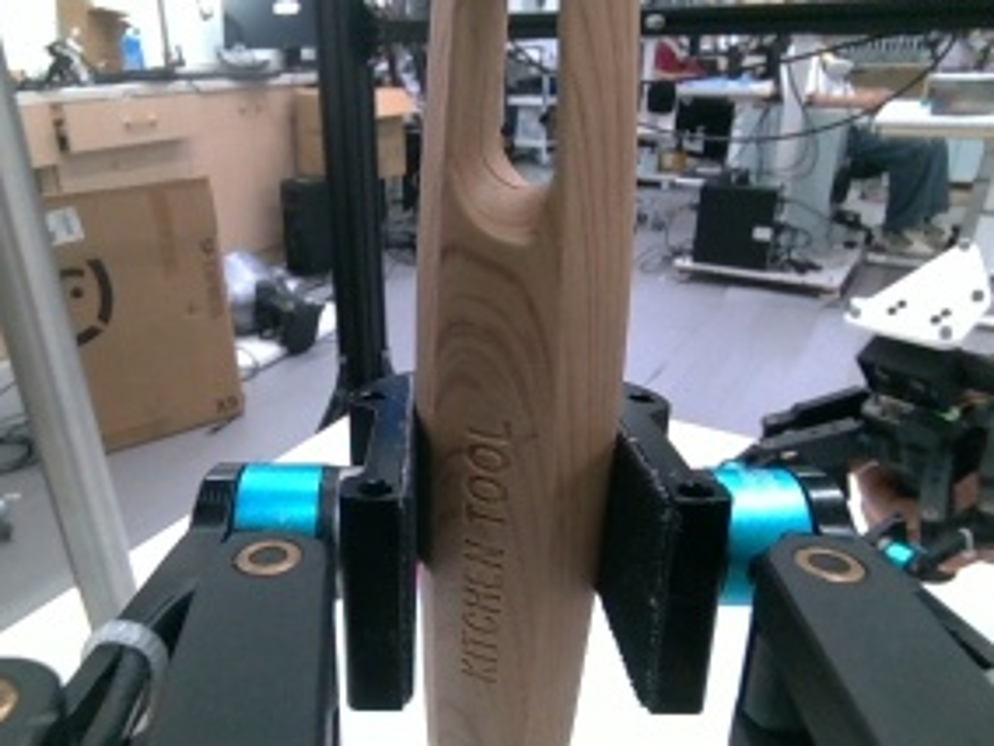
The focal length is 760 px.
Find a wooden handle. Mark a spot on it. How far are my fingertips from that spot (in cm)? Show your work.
Where the fingertips would meet: at (492, 452), depth: about 11.4 cm
Wooden handle: at (526, 246), depth: about 8.2 cm
Ahead = object depth - fingertip depth = 8.2 - 11.4 = -3.2 cm
Right of the fingertips: about 0.1 cm
Down from the fingertips: about -2.4 cm
Distance = sqrt(ahead^2 + right^2 + down^2) = sqrt((-3.2)^2 + 0.1^2 + (-2.4)^2) = 4.0 cm
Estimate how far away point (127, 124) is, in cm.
265.9
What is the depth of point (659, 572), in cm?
8.1
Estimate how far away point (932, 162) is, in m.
3.496
